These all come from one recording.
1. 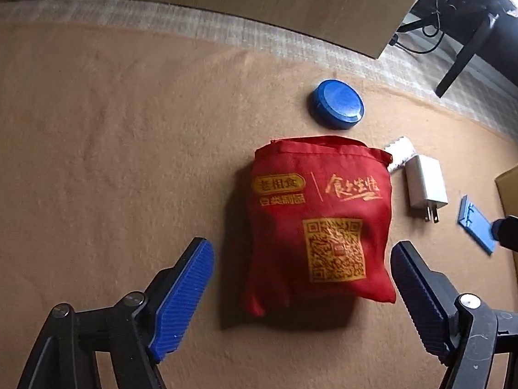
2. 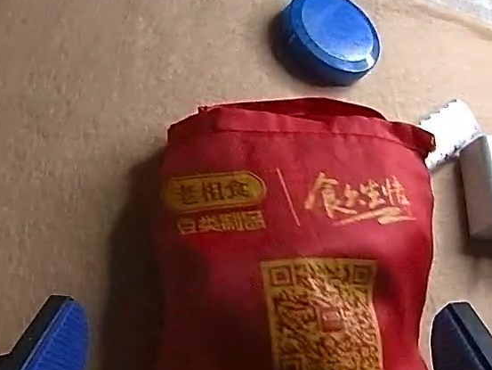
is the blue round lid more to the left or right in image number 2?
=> Right
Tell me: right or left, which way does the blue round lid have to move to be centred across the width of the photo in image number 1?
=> Left
